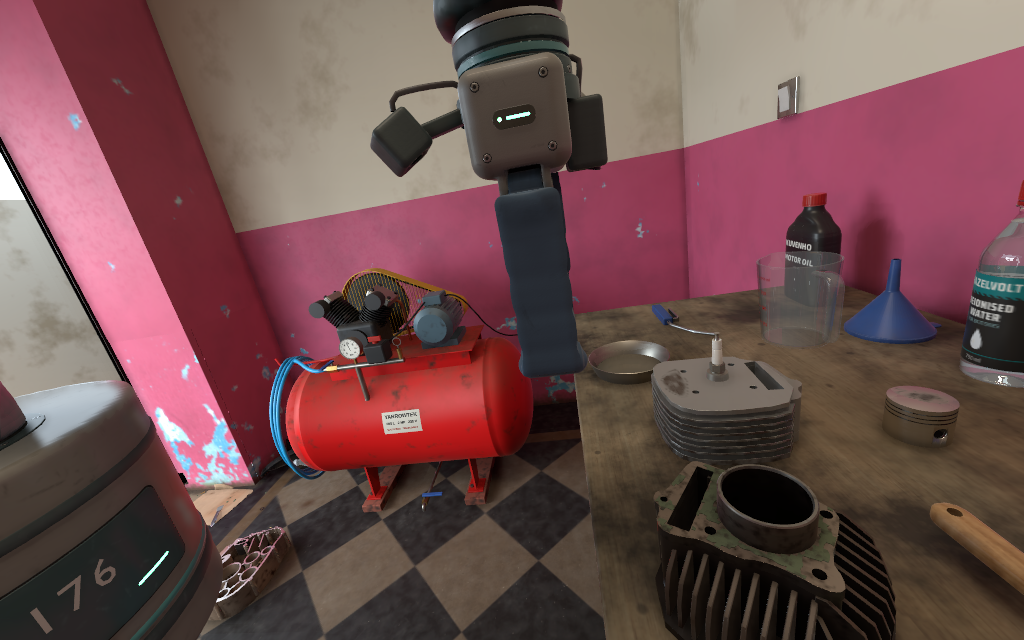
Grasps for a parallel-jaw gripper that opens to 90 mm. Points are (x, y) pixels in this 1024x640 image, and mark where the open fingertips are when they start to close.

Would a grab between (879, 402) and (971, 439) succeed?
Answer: Yes

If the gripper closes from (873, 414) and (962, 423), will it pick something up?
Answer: Yes

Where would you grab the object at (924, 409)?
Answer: [[870, 410], [970, 431]]

